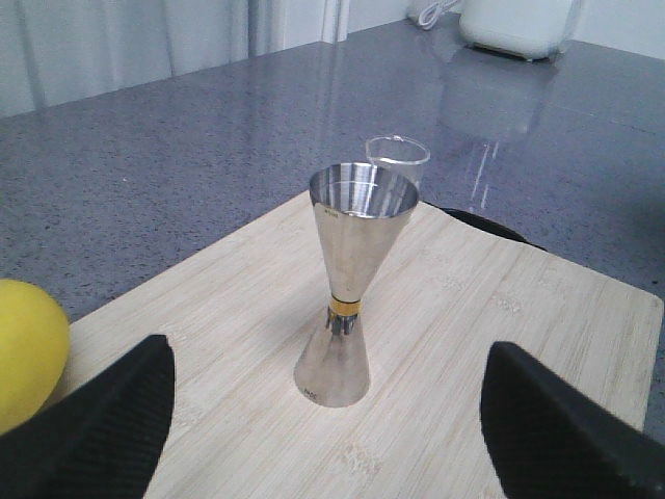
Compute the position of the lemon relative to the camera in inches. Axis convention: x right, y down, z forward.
(-4.9, 1.5, 8.4)
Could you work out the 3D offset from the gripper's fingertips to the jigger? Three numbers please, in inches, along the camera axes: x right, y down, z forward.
(0.6, -1.8, 4.6)
